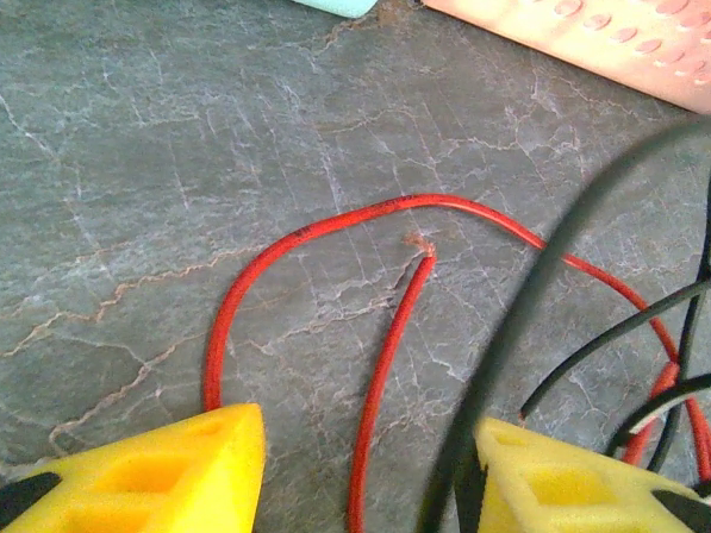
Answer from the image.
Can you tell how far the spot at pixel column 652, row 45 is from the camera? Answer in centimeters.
16.8 centimeters
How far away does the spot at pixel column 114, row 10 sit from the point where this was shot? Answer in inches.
4.0 inches
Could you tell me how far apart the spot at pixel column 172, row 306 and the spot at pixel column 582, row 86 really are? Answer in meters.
0.176 meters
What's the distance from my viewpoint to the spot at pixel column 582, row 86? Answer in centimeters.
18.6 centimeters
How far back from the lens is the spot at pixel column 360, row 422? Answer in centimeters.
11.1 centimeters
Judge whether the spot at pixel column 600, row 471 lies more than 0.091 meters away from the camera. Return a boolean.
false
